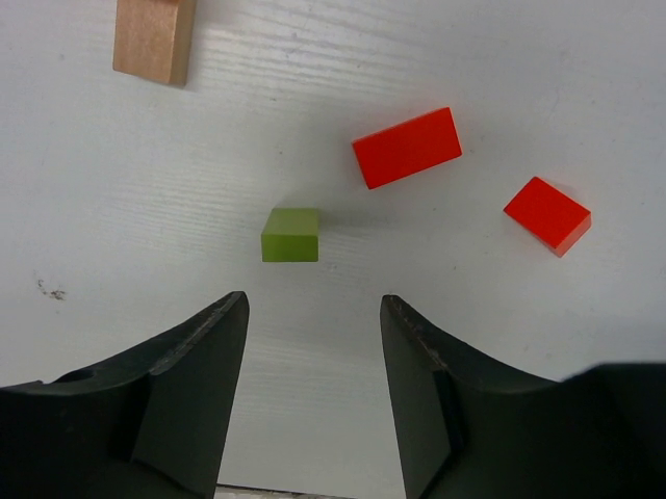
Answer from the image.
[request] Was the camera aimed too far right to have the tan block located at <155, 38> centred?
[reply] Yes
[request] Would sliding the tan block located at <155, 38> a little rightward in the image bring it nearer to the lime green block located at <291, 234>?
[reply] Yes
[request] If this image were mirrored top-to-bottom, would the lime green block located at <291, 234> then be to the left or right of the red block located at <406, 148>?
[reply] Left
